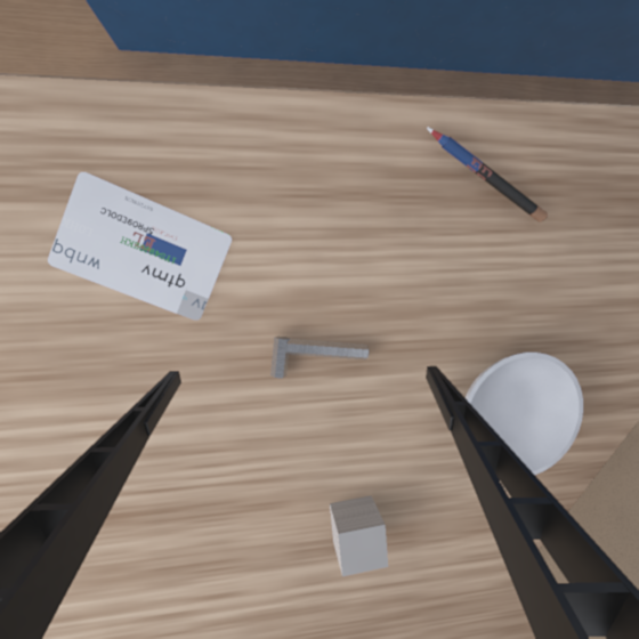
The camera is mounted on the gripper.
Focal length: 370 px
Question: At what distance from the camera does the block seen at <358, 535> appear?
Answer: 0.23 m

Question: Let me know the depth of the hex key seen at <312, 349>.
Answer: 0.23 m

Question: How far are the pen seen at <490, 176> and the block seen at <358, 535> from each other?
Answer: 0.23 m

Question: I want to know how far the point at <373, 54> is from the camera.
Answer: 0.82 m

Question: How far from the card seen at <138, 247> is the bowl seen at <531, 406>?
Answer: 0.27 m

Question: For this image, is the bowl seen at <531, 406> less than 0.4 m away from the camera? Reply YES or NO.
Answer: YES

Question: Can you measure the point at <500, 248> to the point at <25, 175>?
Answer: 0.28 m

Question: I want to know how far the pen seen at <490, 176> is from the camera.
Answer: 0.23 m

